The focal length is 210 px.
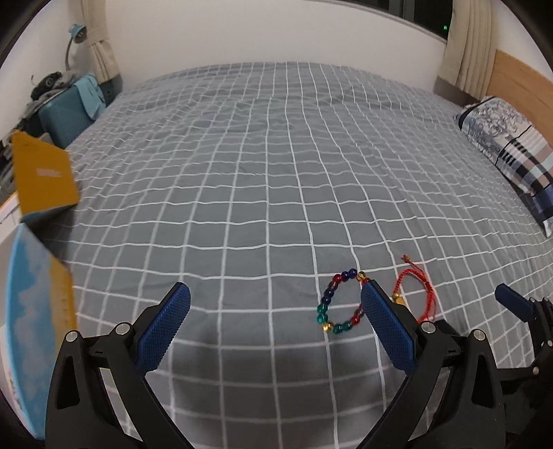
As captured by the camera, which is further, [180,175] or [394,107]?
[394,107]

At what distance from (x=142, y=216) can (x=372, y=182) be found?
0.362 m

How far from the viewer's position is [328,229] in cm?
25.4

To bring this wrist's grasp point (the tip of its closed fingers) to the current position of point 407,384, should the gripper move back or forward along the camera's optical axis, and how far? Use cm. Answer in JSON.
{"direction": "back", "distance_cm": 9.1}

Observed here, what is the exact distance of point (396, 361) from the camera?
2.45 inches

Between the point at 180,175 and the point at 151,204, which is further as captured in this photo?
the point at 180,175

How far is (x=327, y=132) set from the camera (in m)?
0.454

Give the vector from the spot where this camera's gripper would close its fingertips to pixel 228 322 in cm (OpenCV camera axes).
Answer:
(-4.3, 5.6, 5.3)

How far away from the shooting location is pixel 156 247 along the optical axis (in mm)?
230

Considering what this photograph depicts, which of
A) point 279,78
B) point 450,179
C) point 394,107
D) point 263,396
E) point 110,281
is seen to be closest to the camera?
point 263,396

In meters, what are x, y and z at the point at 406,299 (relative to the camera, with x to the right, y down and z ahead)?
(0.146, 0.080, 0.193)

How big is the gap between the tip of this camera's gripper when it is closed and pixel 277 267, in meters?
0.088

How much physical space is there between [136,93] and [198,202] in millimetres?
890

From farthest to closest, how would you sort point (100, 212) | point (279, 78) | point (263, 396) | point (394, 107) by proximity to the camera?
1. point (279, 78)
2. point (394, 107)
3. point (100, 212)
4. point (263, 396)

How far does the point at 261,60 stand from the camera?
0.754 m

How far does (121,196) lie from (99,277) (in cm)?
16.2

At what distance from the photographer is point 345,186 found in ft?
1.022

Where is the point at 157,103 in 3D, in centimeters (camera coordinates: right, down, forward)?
(-44.3, -46.4, 61.2)

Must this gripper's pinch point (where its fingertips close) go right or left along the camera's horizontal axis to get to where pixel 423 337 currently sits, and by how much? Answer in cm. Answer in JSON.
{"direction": "right", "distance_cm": 5.6}

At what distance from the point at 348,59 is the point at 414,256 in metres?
0.983

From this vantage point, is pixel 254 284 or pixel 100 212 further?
pixel 100 212

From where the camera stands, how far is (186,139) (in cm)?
43.3

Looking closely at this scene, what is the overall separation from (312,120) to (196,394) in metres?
0.584

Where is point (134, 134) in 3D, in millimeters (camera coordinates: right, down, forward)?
(-415, -274, 485)

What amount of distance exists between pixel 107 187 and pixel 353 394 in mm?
497

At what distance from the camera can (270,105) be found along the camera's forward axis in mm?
557

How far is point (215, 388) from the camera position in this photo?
0.144 m
